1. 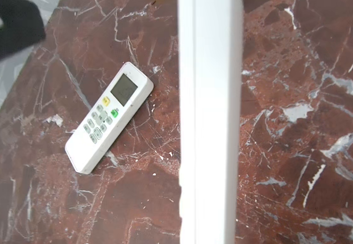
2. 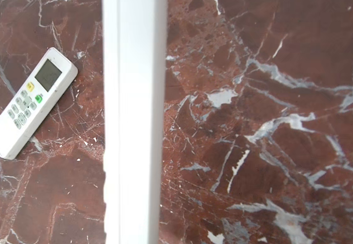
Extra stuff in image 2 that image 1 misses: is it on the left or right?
Right.
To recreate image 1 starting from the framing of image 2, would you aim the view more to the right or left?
Left.
